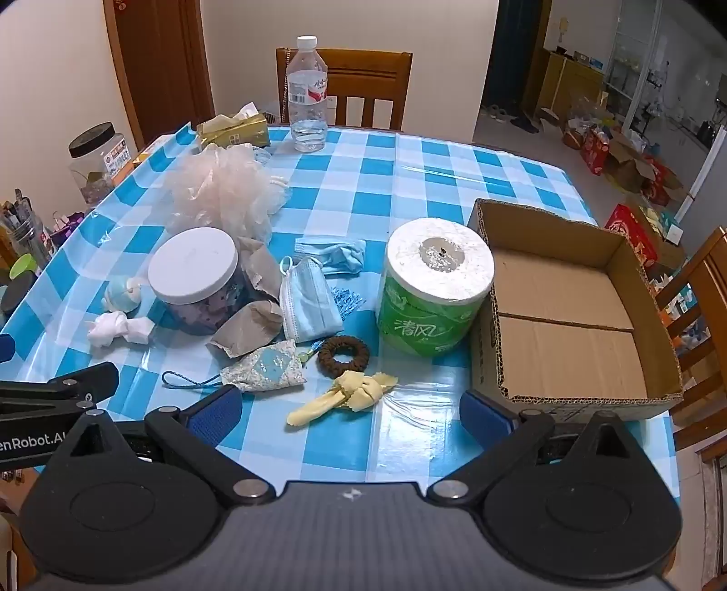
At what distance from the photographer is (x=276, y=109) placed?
1812 millimetres

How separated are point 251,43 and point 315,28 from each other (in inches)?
16.16

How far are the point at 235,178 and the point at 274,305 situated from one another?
0.492 ft

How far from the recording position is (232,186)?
33.7cm

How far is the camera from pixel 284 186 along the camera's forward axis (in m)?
0.436

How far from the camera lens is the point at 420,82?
65.96 inches

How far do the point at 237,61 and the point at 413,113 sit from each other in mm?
1183

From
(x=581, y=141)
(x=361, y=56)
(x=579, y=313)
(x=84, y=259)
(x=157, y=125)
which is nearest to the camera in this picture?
(x=579, y=313)

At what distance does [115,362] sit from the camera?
0.309 metres

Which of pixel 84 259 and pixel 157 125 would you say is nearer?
pixel 84 259

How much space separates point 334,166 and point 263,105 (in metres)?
1.841

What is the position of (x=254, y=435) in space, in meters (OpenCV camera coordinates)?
(-0.088, 0.110, 0.279)

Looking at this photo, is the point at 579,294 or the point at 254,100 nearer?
the point at 579,294

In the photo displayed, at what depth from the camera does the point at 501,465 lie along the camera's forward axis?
6.8cm

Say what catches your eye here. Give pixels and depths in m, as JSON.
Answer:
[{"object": "pale bath pouf", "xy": [225, 191], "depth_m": 0.335}, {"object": "knotted yellow cloth", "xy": [350, 393], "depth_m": 0.286}, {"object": "brown scrunchie", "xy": [343, 355], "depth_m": 0.329}, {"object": "toilet roll", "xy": [432, 287], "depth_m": 0.259}, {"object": "empty cardboard box", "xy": [568, 314], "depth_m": 0.350}, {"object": "knotted white cloth", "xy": [118, 330], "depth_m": 0.308}]

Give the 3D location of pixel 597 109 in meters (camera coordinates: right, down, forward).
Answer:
(2.506, -2.075, 2.313)

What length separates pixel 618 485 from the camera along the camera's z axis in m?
0.049

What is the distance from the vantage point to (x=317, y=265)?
0.348 meters
